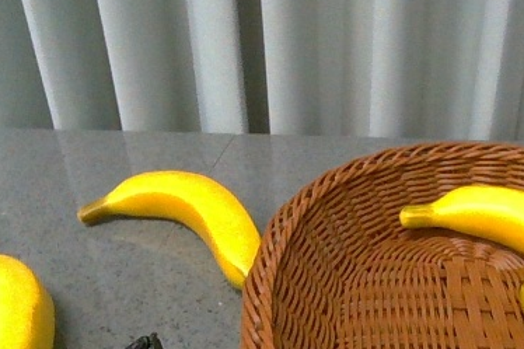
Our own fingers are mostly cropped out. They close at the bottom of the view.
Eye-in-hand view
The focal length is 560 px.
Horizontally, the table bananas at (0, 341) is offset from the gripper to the left.
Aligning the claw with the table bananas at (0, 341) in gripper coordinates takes 17 centimetres to the left and 12 centimetres down.
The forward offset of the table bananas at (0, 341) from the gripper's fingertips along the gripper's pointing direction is 14 centimetres.
